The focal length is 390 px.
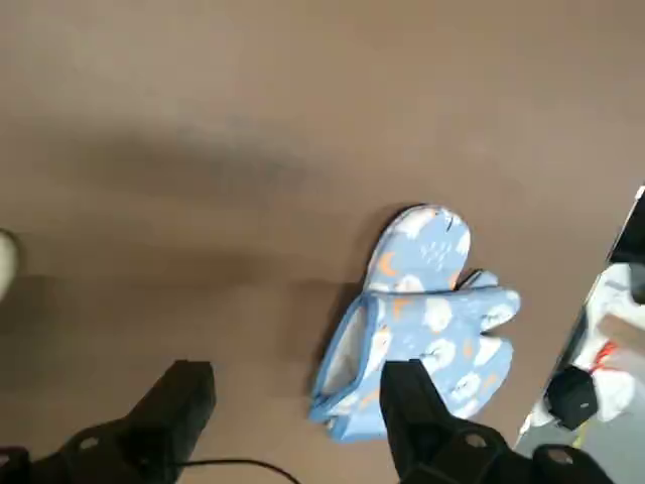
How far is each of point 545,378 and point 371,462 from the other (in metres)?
0.285

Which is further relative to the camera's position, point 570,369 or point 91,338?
point 570,369

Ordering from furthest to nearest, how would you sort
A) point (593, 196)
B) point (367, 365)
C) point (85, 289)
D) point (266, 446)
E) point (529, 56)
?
point (593, 196), point (266, 446), point (529, 56), point (367, 365), point (85, 289)

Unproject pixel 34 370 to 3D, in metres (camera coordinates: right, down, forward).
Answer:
(-0.214, 0.091, 0.284)

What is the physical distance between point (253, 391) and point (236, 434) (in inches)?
1.94

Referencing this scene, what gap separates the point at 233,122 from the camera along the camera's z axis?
28.0 cm

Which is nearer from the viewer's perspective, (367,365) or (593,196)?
(367,365)

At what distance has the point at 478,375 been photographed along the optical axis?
1.433ft

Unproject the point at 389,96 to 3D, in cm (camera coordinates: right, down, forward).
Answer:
(5.3, -12.3, 32.0)

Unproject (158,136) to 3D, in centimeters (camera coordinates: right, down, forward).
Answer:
(-11.4, -7.5, 26.4)

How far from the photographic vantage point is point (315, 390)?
0.363m

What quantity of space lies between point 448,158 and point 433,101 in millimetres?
56

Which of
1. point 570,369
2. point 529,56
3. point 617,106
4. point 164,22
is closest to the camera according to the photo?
point 164,22

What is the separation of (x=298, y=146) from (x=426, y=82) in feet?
0.411

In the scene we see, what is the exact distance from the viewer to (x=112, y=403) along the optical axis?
0.316 metres

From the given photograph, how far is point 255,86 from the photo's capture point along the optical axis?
0.277 meters

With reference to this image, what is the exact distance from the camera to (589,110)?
0.414 metres

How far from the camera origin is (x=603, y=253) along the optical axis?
51.0 cm

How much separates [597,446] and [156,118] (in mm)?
3199

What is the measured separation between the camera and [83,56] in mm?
234

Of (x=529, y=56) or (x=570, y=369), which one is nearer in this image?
(x=529, y=56)

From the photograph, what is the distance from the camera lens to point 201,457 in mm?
368

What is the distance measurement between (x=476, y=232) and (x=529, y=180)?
0.082 metres
